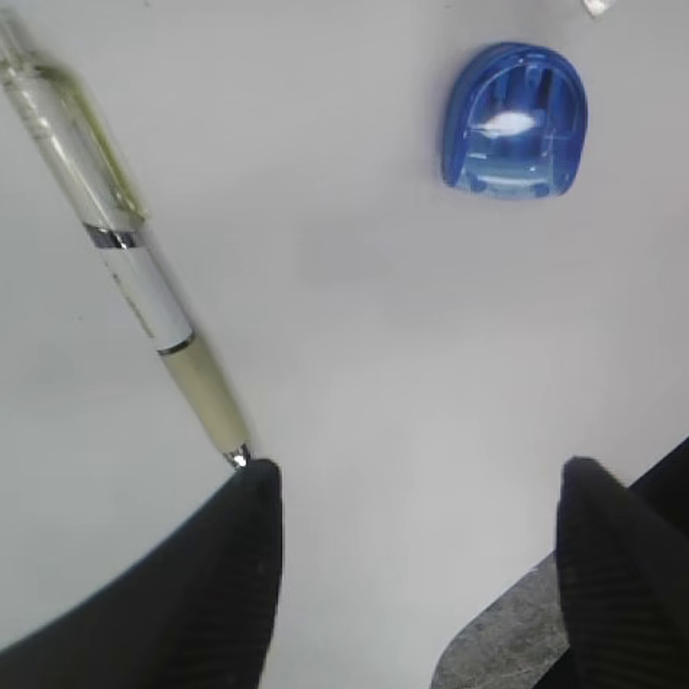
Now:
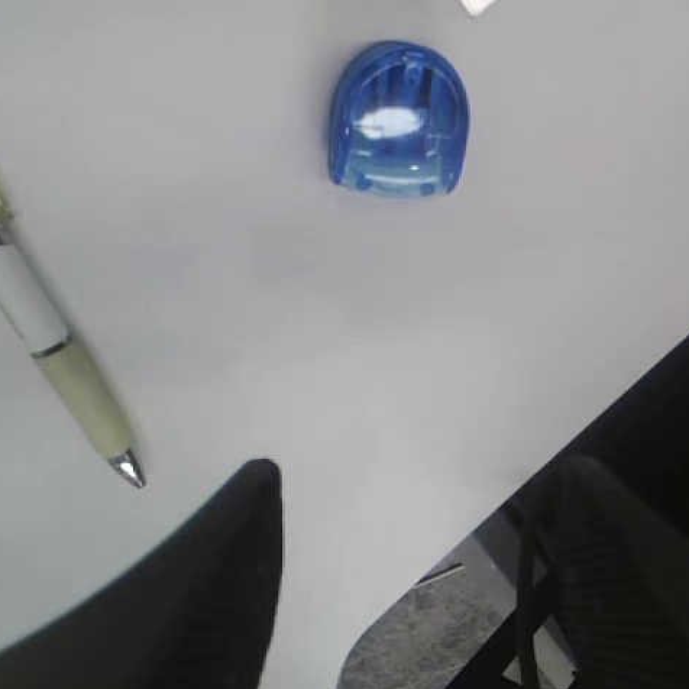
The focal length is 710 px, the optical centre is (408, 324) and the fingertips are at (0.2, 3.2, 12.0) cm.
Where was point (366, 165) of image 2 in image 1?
[481, 168]
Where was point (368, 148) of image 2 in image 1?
[483, 150]
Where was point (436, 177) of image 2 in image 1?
[549, 177]
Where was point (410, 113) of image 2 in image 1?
[527, 114]
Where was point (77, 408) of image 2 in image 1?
[197, 403]
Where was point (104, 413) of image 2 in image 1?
[222, 409]
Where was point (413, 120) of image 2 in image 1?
[530, 121]
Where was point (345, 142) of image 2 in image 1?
[462, 145]
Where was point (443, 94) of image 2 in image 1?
[562, 95]
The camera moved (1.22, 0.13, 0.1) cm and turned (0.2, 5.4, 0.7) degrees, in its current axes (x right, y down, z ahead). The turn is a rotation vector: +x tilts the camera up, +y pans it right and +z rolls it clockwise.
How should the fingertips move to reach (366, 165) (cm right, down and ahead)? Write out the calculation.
In image 1: (481, 168)
Lens distortion: small
Without the rotation = (481, 168) rotated by (-0.2, -5.4, -0.7) degrees = (412, 171)
Disparity in x = 412 − 366 = 46 px
Pixels from centre = 412 − 408 = 4 px
Depth = (focal length × move right − pixels from centre × move ahead) ÷ disparity = (710 × 1.22 − 4 × 0.1) ÷ 46 = (866.2 − 0.4) ÷ 46 = 865.8 ÷ 46 = 18.8 cm
Right of the camera = (x − centre x) × depth ÷ focal length = (366 − 408) × 18.8 ÷ 710 = -1.1 cm
Down from the camera = (y − centre y) × depth ÷ focal length = (165 − 324) × 18.8 ÷ 710 = -4.2 cm
From the fingertips = (right, down, depth) − fingertips = (-1.1, -4.2, 18.8) − (0.2, 3.2, 12.0) = (-1.3, -7.4, 6.8) cm
Between the fingers? no
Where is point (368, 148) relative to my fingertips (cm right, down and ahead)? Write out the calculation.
In image 1: (483, 150)
Lens distortion: small
Without the rotation = (483, 150) rotated by (-0.2, -5.4, -0.7) degrees = (414, 153)
Disparity in x = 414 − 368 = 46 px
Pixels from centre = 414 − 408 = 6 px
Depth = (focal length × move right − pixels from centre × move ahead) ÷ disparity = (710 × 1.22 − 6 × 0.1) ÷ 46 = (866.2 − 0.6) ÷ 46 = 865.6 ÷ 46 = 18.8 cm
Right of the camera = (x − centre x) × depth ÷ focal length = (368 − 408) × 18.8 ÷ 710 = -1.1 cm
Down from the camera = (y − centre y) × depth ÷ focal length = (148 − 324) × 18.8 ÷ 710 = -4.7 cm
From the fingertips = (right, down, depth) − fingertips = (-1.1, -4.7, 18.8) − (0.2, 3.2, 12.0) = (-1.3, -7.9, 6.8) cm
Between the fingers? no
